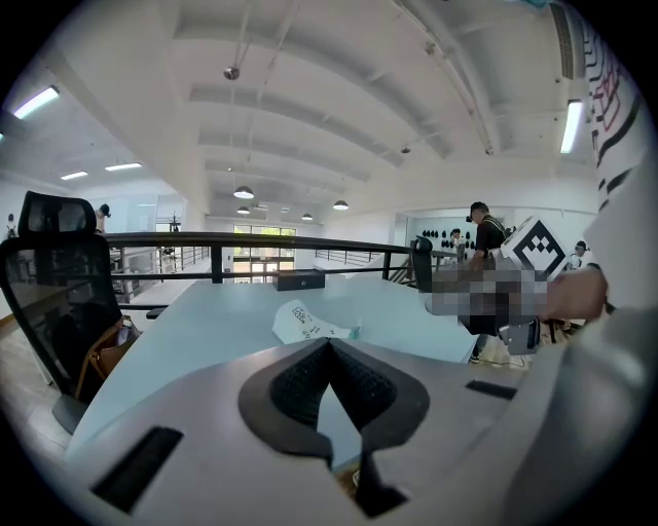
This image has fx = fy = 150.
closer one (point <309, 151>, the pouch seen at <304, 321>): The pouch seen at <304, 321>.
additional distance point <401, 227> beyond point <384, 137>: 2.3 m.
point <276, 221> range from camera: 6.5 m.
point <339, 258> distance from viewpoint: 6.3 m.
measured distance point <308, 180> to the pouch seen at <304, 321>: 5.9 m.
point <308, 180> distance from viewpoint: 5.3 m.
